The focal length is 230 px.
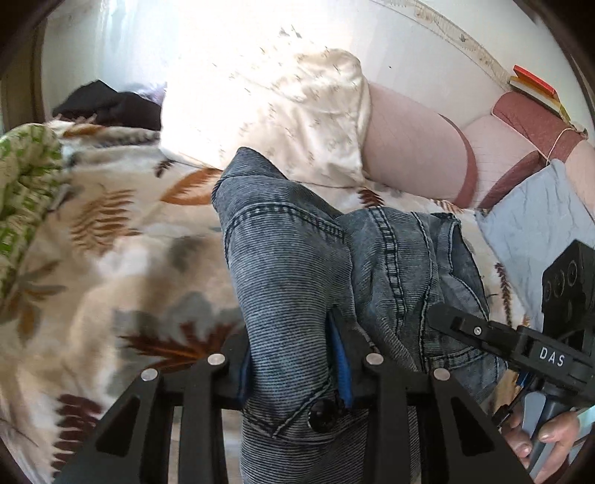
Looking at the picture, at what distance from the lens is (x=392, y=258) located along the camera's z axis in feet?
0.488

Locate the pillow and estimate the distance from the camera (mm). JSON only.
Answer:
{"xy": [298, 123], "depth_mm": 319}

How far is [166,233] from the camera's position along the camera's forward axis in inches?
9.75

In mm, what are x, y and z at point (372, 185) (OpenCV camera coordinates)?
(170, -153, 460)

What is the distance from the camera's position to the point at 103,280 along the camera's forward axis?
17.9 cm

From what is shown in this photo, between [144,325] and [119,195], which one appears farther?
[119,195]

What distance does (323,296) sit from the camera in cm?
11.2

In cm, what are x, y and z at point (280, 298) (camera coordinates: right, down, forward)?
(-0.6, 1.8, 9.6)

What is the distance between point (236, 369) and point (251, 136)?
0.338 meters

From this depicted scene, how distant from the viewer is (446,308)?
0.422 ft

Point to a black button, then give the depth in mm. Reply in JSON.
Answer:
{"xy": [322, 416], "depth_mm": 75}

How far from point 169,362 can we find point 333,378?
0.158 m

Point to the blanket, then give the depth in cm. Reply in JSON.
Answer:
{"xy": [112, 261], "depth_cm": 19.3}

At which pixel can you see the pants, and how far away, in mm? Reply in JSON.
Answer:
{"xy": [294, 283], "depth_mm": 101}

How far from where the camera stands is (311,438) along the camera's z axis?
72 millimetres

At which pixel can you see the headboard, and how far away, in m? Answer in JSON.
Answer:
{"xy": [413, 156], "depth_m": 0.451}

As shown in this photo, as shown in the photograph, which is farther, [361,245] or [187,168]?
[187,168]

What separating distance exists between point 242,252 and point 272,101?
1.004 ft

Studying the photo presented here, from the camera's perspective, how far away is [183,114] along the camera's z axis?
11.88 inches

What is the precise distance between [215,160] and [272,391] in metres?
0.350

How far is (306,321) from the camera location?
0.094 meters

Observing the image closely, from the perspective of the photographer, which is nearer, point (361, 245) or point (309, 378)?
point (309, 378)
